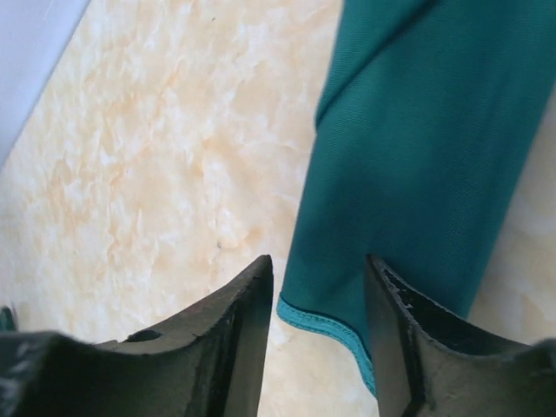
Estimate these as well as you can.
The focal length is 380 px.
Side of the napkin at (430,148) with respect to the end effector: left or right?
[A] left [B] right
[B] right
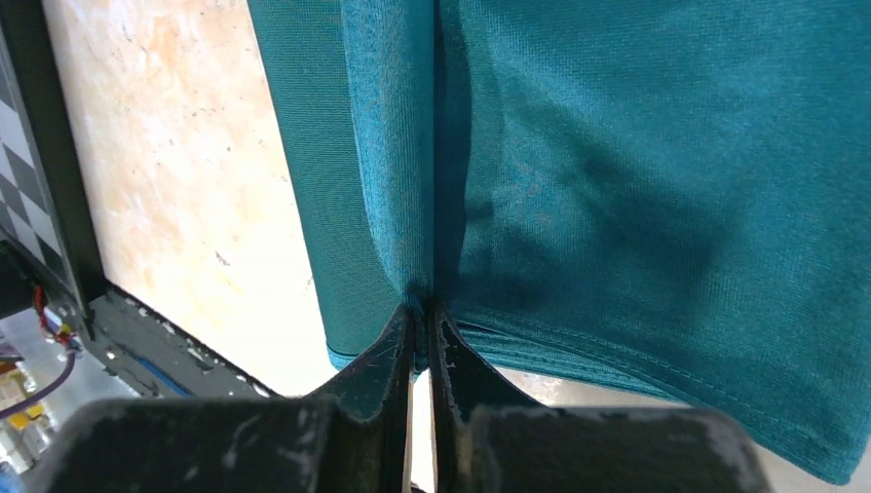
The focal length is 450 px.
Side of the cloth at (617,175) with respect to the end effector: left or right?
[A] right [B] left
[A] right
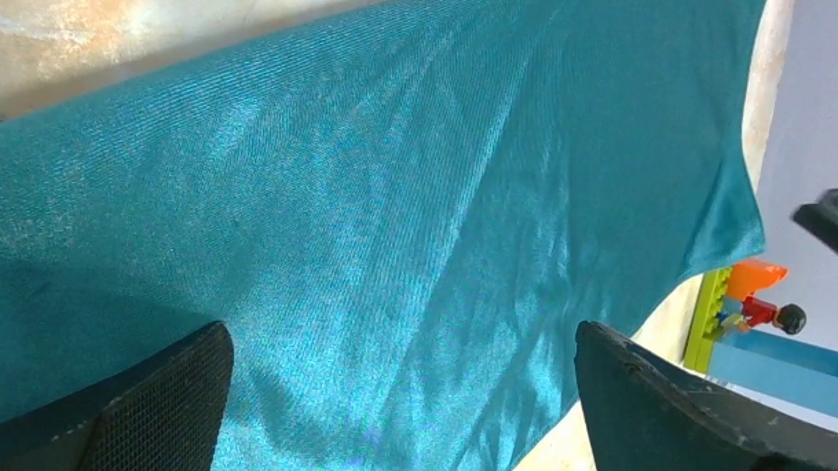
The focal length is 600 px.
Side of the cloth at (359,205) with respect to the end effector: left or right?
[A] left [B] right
[A] left
